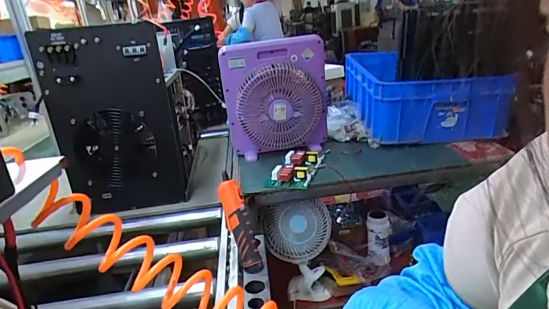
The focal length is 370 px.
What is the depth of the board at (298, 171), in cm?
105.9
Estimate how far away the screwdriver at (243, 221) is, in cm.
78.9
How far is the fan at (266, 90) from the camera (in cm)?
115.7
